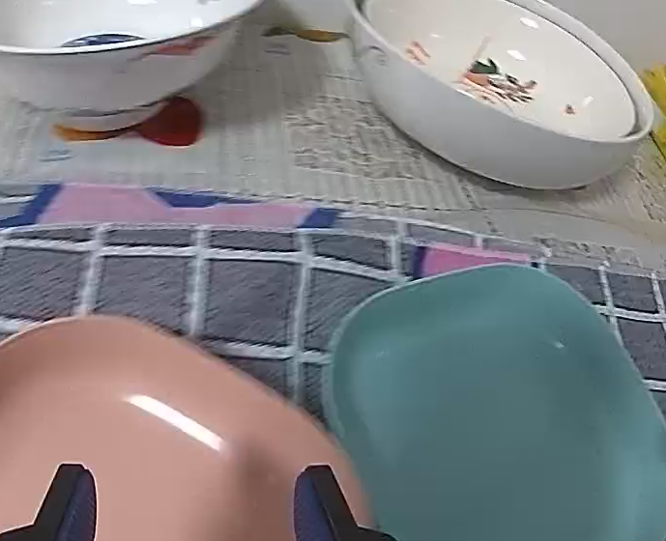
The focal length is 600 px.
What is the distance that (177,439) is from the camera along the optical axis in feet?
0.607

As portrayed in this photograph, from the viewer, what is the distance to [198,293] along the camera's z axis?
227 mm

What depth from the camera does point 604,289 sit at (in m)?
0.297

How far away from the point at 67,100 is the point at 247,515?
19.9 cm

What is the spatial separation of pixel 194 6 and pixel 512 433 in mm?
295

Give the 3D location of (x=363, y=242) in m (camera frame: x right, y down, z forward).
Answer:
(0.014, -0.013, 0.264)

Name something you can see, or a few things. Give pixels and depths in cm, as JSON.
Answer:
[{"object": "teal square plate", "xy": [493, 431], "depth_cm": 23.6}, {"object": "pink square plate", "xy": [128, 431], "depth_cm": 18.4}]

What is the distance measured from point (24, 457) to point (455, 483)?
0.159 m

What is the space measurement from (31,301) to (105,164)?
0.340 ft

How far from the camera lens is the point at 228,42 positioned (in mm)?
279

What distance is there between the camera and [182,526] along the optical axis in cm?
17.2

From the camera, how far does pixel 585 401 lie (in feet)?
0.813

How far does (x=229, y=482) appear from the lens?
18.1 cm

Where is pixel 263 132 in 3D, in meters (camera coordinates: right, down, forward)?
(-0.037, -0.077, 0.325)

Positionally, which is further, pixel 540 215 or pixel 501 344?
pixel 540 215

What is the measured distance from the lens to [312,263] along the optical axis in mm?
246

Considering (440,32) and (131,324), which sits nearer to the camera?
(131,324)

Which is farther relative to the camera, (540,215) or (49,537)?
(540,215)
